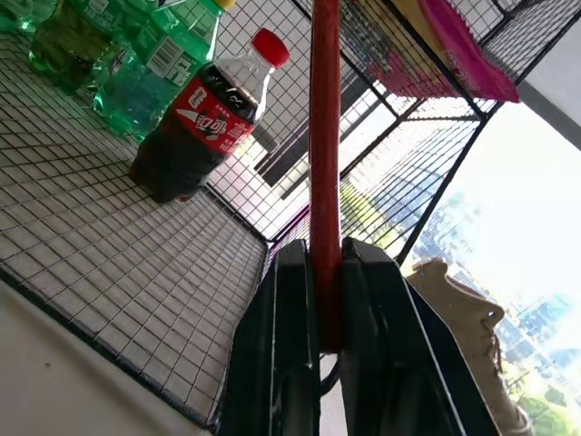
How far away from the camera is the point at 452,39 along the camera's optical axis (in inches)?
6.79

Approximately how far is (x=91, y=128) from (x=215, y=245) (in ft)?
0.484

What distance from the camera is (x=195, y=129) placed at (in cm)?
25.8

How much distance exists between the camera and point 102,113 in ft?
1.043

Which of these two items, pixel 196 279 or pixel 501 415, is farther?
pixel 501 415

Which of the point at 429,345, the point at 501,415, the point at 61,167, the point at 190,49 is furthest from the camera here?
the point at 501,415

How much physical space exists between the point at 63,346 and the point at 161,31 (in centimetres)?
24.7

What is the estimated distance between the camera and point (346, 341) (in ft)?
0.240

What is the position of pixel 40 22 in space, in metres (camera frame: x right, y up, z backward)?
(-0.209, 0.165, -0.302)

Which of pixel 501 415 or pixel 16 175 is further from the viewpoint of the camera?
pixel 501 415

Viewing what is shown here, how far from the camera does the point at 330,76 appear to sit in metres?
0.089

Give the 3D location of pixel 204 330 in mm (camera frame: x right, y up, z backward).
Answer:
(-52, -72, -228)

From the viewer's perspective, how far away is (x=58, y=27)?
27.7cm

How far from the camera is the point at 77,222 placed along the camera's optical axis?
0.211 m

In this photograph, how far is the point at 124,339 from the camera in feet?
0.573

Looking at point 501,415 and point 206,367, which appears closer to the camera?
point 206,367

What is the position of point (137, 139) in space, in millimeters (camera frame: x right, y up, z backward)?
(-136, 71, -326)

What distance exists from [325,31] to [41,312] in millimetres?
157

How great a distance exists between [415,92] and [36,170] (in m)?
0.262

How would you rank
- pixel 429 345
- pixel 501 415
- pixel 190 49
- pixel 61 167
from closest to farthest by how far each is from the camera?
pixel 429 345
pixel 61 167
pixel 190 49
pixel 501 415

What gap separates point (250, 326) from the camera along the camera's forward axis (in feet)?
0.218

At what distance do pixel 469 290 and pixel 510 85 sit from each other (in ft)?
1.172

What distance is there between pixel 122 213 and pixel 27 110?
0.102 m
